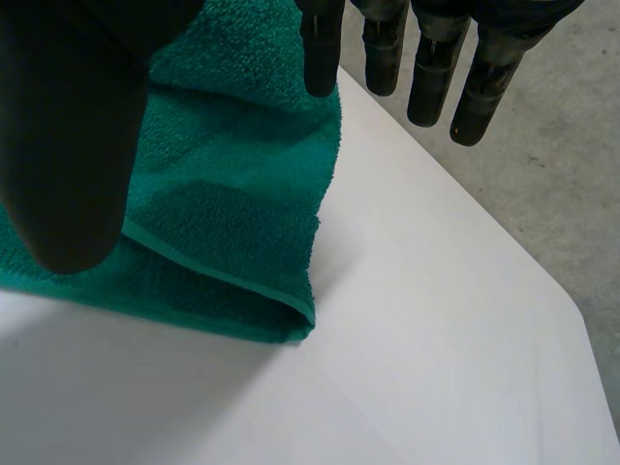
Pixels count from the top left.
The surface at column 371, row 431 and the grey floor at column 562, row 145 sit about 57.2 centimetres from each other.
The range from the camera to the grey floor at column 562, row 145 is 58.1 centimetres.
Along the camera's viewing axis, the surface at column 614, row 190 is 57.1 centimetres out.
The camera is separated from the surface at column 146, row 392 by 15.2 centimetres.
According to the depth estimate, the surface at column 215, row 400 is 16.6 centimetres from the camera.
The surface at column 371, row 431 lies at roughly 20.4 centimetres from the camera.
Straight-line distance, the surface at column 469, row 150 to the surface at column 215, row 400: 60.9 centimetres.
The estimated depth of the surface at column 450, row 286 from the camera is 37.4 centimetres.
